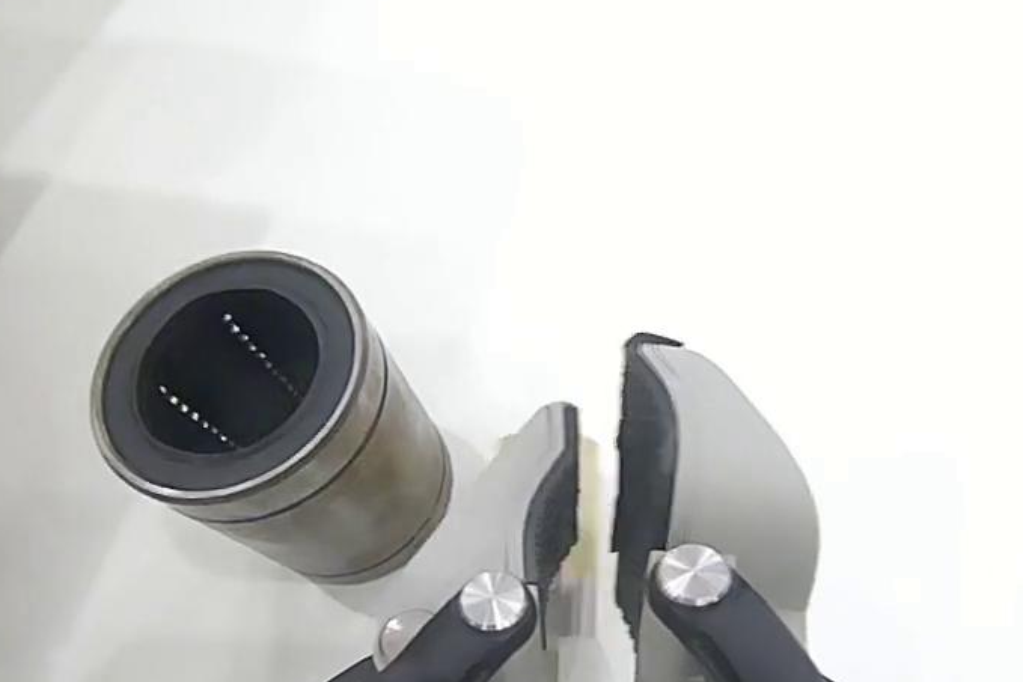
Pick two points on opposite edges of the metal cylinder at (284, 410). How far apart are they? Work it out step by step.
Actual size ≈ 4.9 cm
Opposite edges: (222, 531), (346, 290)
Size in pixels = sqrt((346 - 222)^2 + (531 - 290)^2) = 271 px
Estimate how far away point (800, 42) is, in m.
0.260
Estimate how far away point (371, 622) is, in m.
0.181
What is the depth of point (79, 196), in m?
0.243
